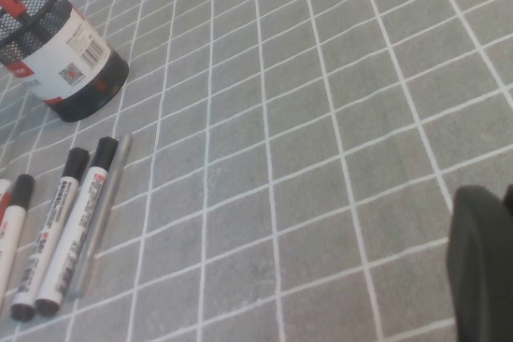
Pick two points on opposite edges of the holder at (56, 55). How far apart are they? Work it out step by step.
Physical span ~ 8.0 cm
Edge pixels: (11, 73), (81, 14)
Apparent span = sqrt((81 - 11)**2 + (73 - 14)**2) = 92 px
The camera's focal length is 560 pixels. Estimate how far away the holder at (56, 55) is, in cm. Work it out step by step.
Depth = focal length * physical span / apparent span = 560 * 8.0 / 92 = 48.7 cm
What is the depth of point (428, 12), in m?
0.39
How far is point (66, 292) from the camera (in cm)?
37.1
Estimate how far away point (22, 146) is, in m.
0.55
